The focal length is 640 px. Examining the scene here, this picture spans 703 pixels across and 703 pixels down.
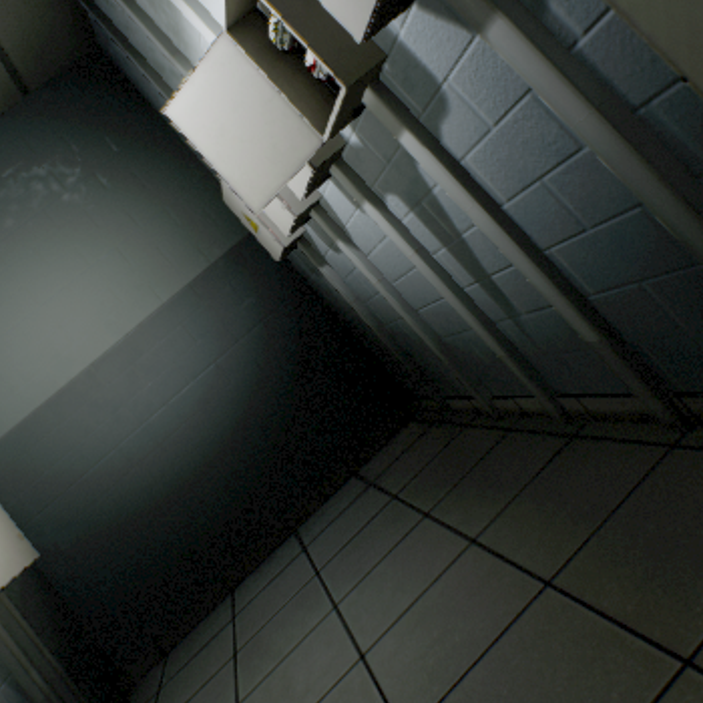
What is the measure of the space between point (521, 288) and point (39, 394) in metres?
3.09

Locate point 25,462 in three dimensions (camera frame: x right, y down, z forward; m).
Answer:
(-1.99, 0.66, 3.82)

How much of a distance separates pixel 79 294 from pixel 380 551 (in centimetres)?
248

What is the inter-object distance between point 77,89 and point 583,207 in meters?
3.75

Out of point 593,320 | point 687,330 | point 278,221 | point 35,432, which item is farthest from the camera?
point 35,432

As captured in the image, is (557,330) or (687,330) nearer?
(687,330)

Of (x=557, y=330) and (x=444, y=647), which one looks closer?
(x=444, y=647)

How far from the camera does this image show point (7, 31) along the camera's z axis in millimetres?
3286

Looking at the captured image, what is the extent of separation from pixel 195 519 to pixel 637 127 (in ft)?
11.4

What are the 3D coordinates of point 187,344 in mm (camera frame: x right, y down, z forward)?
(-1066, -62, 4060)

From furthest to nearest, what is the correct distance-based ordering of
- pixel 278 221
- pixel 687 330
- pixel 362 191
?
pixel 278 221, pixel 362 191, pixel 687 330

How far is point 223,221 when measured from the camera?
4155 mm

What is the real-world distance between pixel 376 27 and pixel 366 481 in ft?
9.40

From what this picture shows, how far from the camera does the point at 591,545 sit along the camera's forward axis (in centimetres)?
176

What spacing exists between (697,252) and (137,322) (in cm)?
338

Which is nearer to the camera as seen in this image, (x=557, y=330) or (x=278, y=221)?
(x=557, y=330)

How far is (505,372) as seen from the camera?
2.70 meters

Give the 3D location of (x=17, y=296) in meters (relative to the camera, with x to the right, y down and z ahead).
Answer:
(-2.13, -0.36, 3.87)

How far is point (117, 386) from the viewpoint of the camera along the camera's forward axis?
3958 mm

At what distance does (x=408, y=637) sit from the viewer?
205 centimetres

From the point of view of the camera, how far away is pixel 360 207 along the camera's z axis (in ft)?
8.48

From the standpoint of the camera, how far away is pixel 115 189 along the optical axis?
13.2 feet

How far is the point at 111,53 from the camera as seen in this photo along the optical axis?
12.9ft
